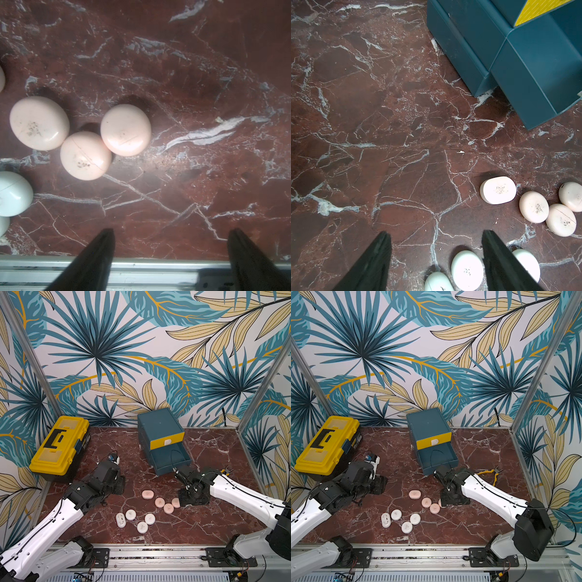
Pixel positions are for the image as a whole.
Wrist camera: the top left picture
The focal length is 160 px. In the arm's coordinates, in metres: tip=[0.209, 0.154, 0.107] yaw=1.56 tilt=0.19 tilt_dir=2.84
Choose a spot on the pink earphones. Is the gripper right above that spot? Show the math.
Pink earphones: at (126, 129)
Where the gripper would land: (166, 163)
Error right in the image ≈ -0.038 m
Error up in the image ≈ 0.044 m
Image right, in the arm's axes = (cos(yaw), sin(yaw)) = (cos(1.56), sin(1.56)) = (0.011, 1.000)
Image up, in the arm's axes = (-sin(yaw), cos(yaw)) = (-1.000, 0.011)
Move = error right × image right + error up × image up = -0.038 × (0.011, 1.000) + 0.044 × (-1.000, 0.011) = (-0.044, -0.038) m
Goal = tip + move = (0.209, 0.154) + (-0.044, -0.038) = (0.165, 0.116) m
Length of the move = √((-0.044)² + (-0.038)²) = 0.058 m
Lined up (within 0.02 m)? 0.058 ≥ 0.02, so no
